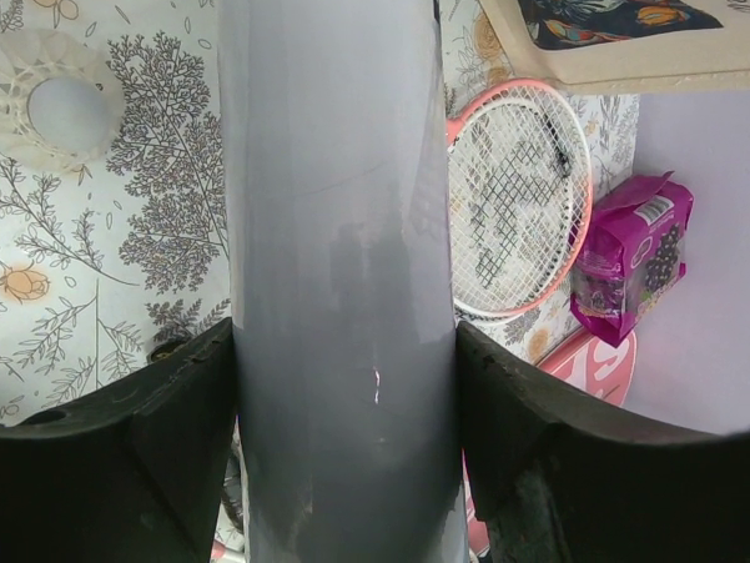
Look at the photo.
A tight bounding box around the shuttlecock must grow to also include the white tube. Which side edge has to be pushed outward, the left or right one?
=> right
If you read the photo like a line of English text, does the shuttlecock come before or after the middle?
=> before
